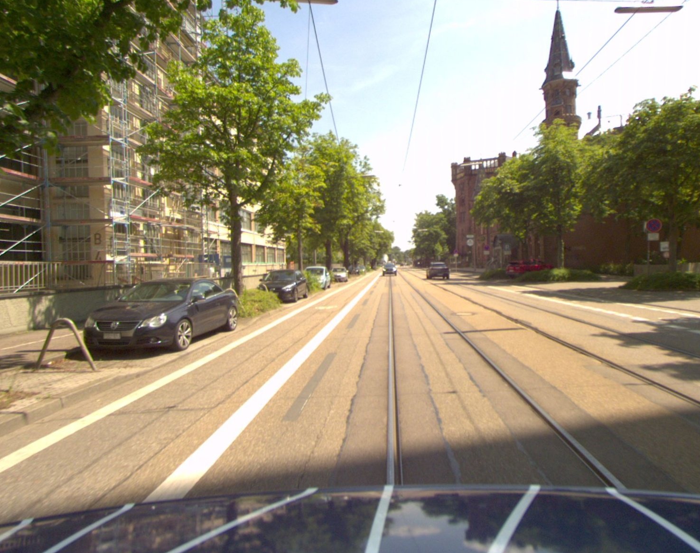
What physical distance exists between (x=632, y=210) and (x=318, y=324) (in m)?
33.4

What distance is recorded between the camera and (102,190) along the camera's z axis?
76.7 ft

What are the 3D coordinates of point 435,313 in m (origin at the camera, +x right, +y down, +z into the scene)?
(2.82, 1.20, 13.66)

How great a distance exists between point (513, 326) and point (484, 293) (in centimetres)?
1068

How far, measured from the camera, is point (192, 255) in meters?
33.7

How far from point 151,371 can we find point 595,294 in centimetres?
1756

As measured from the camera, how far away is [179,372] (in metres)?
7.88

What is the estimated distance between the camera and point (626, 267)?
29.7m

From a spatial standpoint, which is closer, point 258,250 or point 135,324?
point 135,324

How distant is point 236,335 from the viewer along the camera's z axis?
37.9 ft

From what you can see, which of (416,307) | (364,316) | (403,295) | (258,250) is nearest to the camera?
(364,316)

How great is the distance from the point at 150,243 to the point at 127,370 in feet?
71.3

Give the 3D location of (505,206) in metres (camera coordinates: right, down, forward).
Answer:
(11.28, -4.97, 29.92)

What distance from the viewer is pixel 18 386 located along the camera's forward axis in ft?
22.8

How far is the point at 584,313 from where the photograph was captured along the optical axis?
1189 centimetres

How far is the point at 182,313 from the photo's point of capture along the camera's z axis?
9061 millimetres

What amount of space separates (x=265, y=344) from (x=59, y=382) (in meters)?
3.66

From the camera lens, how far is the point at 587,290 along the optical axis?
20157 millimetres

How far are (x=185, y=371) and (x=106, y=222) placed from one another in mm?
17020

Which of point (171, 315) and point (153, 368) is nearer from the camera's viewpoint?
point (153, 368)

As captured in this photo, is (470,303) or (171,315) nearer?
(171,315)

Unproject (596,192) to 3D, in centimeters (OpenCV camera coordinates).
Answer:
(1240, -420, 2049)

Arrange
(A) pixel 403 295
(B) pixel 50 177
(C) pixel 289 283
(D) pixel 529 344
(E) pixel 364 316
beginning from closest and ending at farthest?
(D) pixel 529 344
(E) pixel 364 316
(C) pixel 289 283
(A) pixel 403 295
(B) pixel 50 177
